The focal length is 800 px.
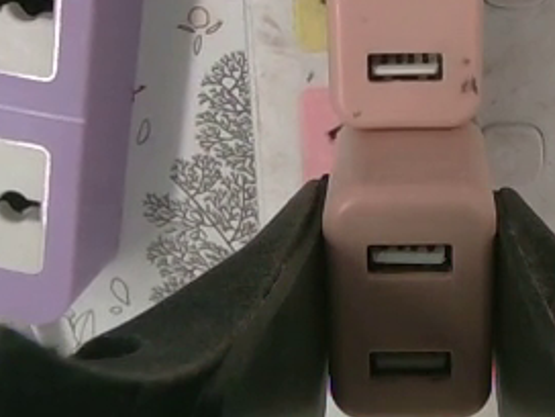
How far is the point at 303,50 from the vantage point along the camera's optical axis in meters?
0.178

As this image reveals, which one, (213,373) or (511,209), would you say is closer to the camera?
(213,373)

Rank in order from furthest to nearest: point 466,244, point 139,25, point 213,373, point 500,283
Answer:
point 139,25 > point 466,244 > point 500,283 > point 213,373

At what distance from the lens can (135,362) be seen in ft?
0.143

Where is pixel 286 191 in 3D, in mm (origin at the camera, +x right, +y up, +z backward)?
(3, 4, -192)

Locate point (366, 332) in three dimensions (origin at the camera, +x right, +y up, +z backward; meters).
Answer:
(0.014, -0.018, -0.124)

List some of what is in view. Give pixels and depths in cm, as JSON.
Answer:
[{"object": "brown USB charger", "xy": [407, 328], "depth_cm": 12.3}]

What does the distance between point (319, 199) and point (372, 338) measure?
2.4cm

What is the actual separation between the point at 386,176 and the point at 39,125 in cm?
10.8

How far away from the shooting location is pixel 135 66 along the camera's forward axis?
0.217 m

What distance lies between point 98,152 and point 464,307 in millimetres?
117

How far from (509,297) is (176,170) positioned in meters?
0.149

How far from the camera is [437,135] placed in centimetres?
11.6

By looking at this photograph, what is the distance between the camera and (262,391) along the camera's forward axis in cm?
7.4

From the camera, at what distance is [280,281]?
0.100 metres

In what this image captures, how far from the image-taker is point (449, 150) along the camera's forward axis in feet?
0.382

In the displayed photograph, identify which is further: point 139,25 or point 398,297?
point 139,25

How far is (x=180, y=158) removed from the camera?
0.227 meters
